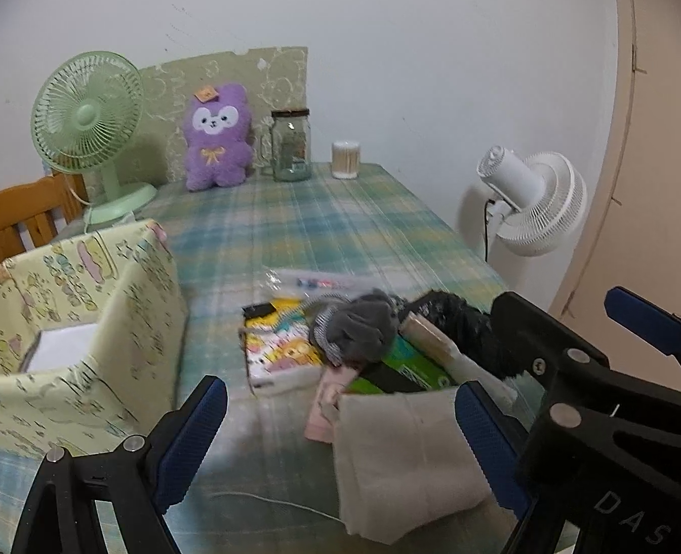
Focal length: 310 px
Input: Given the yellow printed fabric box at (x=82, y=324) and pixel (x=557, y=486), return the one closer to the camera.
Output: Pixel (x=557, y=486) sits closer.
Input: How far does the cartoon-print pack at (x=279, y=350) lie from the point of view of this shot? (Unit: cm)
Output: Roughly 20.7 cm from the viewpoint.
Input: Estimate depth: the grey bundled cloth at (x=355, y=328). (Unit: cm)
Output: 18.3 cm or so.
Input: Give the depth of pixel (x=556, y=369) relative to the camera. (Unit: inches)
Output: Somewhere near 2.6 in.
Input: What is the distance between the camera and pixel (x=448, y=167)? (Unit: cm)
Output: Around 75.6 cm.
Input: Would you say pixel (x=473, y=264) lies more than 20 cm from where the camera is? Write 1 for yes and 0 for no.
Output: 1
